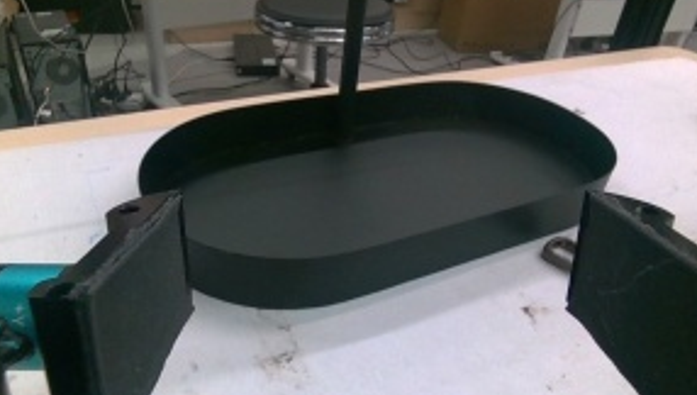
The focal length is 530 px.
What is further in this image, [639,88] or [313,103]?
[639,88]

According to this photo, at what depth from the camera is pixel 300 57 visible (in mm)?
2138

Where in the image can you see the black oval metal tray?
(366, 254)

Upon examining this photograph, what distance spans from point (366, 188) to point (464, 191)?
0.062 meters

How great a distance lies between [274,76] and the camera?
2.216m

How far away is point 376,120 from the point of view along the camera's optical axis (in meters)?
0.395

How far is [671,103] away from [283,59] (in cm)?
184.0

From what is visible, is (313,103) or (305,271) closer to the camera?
(305,271)

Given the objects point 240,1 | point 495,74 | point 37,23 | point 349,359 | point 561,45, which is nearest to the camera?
point 349,359

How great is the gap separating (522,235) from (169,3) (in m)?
1.784

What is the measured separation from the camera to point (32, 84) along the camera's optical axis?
140.0cm

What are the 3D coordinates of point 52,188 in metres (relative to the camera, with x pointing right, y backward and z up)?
(-0.174, -0.304, 0.005)

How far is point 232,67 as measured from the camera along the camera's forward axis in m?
2.276

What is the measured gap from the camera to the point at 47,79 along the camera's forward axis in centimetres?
142.1

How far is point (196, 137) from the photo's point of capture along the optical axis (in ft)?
1.057

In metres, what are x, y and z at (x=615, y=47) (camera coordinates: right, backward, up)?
(0.715, -1.450, 0.402)

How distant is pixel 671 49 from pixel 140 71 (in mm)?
1795

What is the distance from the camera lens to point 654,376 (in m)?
0.083
